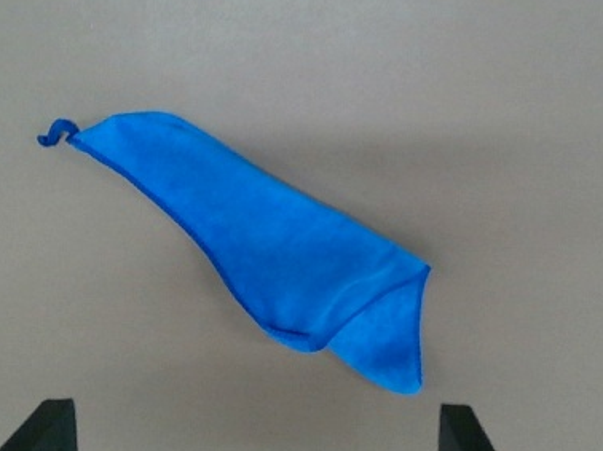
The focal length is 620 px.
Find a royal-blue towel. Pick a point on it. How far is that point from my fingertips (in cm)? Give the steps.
Where the fingertips would meet: at (263, 416), depth ≈ 16.4 cm
Royal-blue towel: at (319, 278), depth ≈ 50.3 cm
Forward = object depth - fingertip depth = 50.3 - 16.4 = 33.9 cm
Right of the fingertips ≈ 2.4 cm
Down from the fingertips ≈ 1.0 cm
Distance = sqrt(forward^2 + right^2 + down^2) = sqrt(33.9^2 + 2.4^2 + 1.0^2) = 34.0 cm
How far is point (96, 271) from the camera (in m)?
0.51
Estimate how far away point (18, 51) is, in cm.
47.3
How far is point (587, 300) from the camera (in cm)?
52.5
